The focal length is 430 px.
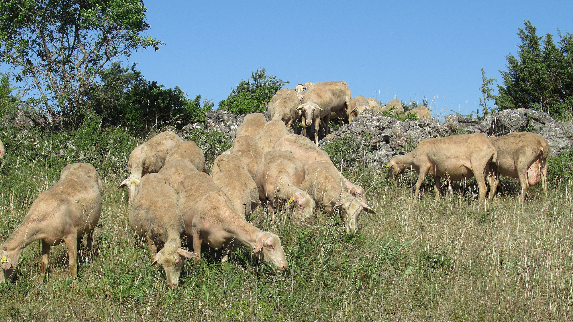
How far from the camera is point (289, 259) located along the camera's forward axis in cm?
650

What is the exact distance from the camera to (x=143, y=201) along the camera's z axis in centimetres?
709

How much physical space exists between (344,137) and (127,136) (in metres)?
6.98

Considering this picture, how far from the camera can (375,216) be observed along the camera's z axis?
8.95 meters

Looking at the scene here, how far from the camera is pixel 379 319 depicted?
5.53 meters

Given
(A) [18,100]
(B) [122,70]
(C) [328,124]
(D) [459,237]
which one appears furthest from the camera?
(B) [122,70]

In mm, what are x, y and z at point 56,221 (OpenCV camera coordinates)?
(-3378, 891, 6289)

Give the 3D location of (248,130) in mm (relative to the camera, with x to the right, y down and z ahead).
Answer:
(-1207, -973, 13734)

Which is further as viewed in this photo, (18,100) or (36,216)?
(18,100)

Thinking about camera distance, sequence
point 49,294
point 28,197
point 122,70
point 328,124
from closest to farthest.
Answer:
1. point 49,294
2. point 28,197
3. point 328,124
4. point 122,70

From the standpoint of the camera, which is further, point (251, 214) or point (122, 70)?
point (122, 70)

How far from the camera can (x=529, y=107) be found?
693 inches

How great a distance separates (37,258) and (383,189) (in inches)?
323

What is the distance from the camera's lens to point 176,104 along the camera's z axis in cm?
1709

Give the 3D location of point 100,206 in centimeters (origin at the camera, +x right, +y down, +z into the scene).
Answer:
(-318, 77, 732)

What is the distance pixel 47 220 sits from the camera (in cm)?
623

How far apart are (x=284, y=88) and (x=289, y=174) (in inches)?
346

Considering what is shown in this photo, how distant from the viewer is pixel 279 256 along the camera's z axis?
6.23 m

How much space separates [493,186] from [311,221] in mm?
5914

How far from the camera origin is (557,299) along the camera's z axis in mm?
5797

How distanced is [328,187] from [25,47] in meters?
11.2

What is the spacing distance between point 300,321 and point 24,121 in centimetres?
1288

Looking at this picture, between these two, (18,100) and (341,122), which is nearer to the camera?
(18,100)
